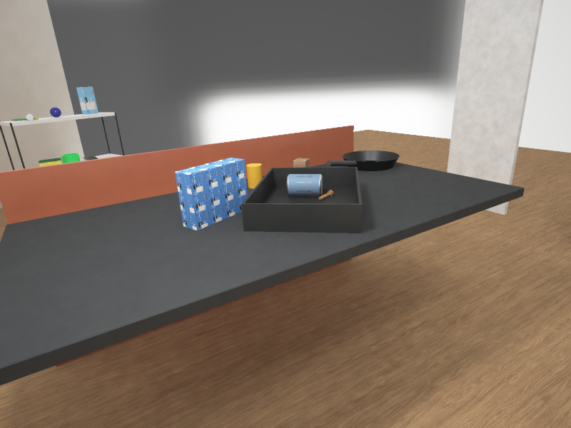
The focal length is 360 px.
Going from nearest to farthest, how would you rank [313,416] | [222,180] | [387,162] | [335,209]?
1. [335,209]
2. [222,180]
3. [313,416]
4. [387,162]

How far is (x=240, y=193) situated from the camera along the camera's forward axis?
1.06m

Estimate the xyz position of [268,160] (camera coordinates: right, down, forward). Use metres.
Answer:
(-0.075, -0.239, 1.604)

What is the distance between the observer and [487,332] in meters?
1.43

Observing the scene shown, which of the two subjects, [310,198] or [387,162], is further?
[387,162]

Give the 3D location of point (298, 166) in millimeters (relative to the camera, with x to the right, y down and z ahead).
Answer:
(54, -195, 1485)

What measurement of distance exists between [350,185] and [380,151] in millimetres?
469

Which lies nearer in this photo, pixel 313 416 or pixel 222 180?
pixel 222 180

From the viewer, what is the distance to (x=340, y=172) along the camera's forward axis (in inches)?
48.99

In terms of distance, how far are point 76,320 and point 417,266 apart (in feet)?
5.65

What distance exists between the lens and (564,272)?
1.83 m

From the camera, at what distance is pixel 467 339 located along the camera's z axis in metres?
1.40

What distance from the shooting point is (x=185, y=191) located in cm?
93.7

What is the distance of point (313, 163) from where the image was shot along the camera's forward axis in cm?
173.9

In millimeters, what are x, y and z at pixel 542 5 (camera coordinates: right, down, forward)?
(1516, -1234, 2134)

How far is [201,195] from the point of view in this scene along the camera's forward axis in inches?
37.37

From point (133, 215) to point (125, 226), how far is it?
3.51 inches

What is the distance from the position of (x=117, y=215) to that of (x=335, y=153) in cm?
107.3

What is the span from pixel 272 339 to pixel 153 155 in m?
0.85

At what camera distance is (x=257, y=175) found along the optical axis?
1299 mm

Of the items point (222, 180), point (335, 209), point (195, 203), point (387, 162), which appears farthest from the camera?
point (387, 162)

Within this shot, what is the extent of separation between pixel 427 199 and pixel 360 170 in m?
0.42

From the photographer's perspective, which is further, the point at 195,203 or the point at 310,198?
the point at 310,198
